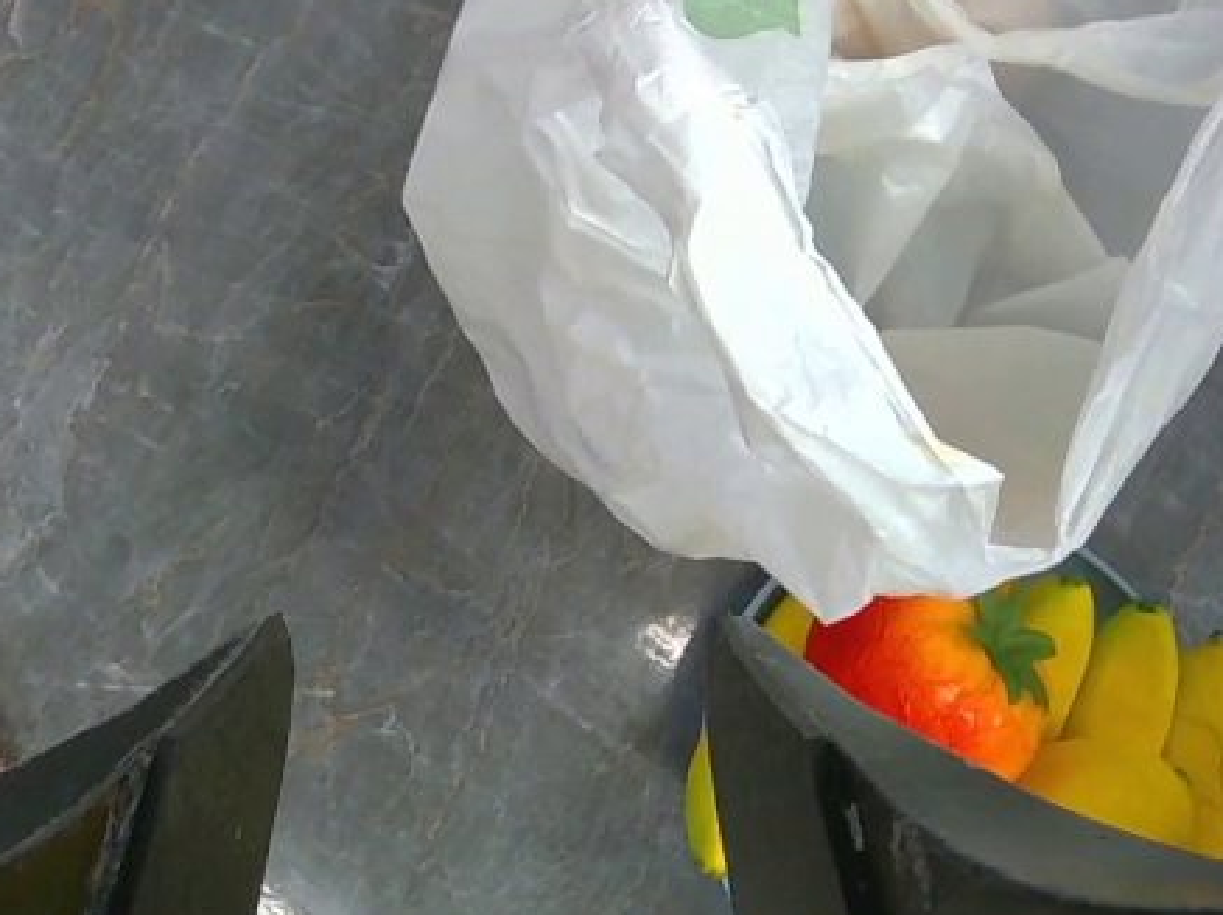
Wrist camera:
the depth at the yellow fruit at (1123, 706), in centimeters?
Answer:
36.0
the depth at the plastic bag, in centimeters?
Answer:
18.0
5 cm wide hole, the yellow fruit at (1123, 706) pass or not
Answer:
Yes
The yellow fruit at (1123, 706), length end to end, in centimeters?
Answer:
4.8
